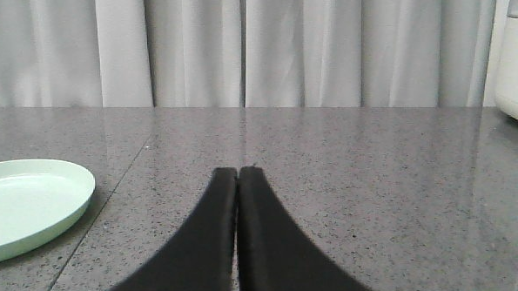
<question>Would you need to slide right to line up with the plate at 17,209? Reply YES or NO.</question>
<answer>NO</answer>
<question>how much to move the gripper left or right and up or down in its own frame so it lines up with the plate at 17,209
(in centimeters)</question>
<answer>21.1 centimeters to the left, 18.7 centimeters down</answer>
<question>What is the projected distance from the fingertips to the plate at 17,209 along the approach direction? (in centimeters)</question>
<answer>25.0 centimeters</answer>
